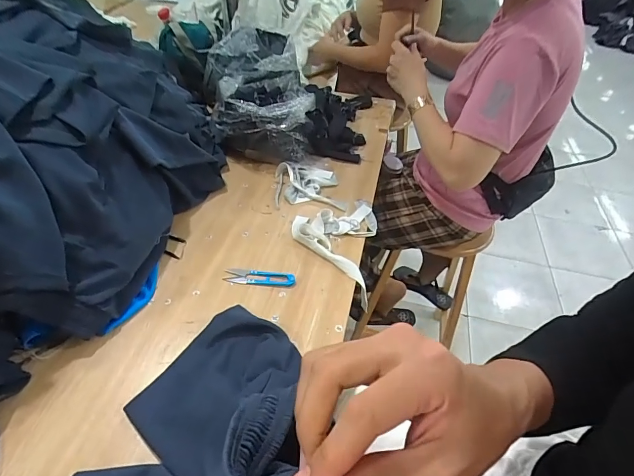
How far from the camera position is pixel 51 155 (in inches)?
20.25

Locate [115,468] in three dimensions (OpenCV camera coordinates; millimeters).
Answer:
(-228, 260, 422)

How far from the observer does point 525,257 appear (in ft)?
6.446

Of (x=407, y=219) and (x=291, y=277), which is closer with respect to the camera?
(x=291, y=277)

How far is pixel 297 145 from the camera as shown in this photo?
34.56 inches

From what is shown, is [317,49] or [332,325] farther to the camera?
[317,49]

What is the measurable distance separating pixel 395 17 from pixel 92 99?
3.181 feet

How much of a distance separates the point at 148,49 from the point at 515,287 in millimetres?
1729

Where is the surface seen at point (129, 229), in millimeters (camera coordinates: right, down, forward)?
(-291, -13, 580)

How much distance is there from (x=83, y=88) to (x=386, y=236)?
0.686m

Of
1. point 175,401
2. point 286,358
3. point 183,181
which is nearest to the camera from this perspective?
point 175,401

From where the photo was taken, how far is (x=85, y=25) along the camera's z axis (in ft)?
2.112

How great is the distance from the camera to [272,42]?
1.089 meters

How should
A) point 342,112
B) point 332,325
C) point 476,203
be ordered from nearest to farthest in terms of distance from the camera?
point 332,325 < point 476,203 < point 342,112

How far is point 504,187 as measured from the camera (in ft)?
2.719

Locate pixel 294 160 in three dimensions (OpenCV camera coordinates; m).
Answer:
(-0.053, -0.181, 0.881)

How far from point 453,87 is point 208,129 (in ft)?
1.850

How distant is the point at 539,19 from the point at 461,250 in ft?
1.698

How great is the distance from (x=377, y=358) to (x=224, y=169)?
2.442ft

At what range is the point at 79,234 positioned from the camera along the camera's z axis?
1.747ft

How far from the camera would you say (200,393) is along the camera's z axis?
46.8cm

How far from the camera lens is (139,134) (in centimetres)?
65.0
